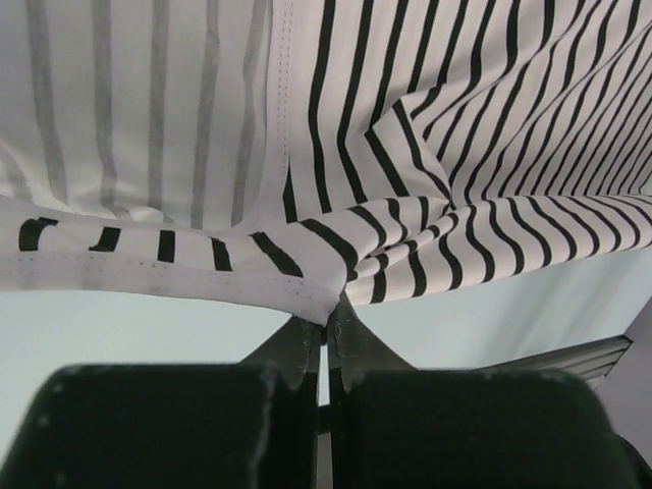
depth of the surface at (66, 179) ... 6.0 in
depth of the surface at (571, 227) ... 10.4 in
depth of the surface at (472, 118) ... 9.0 in
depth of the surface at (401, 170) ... 8.1 in
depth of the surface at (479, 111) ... 9.0 in
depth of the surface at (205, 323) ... 8.7 in
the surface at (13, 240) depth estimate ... 5.1 in
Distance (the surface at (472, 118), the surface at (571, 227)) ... 4.2 in
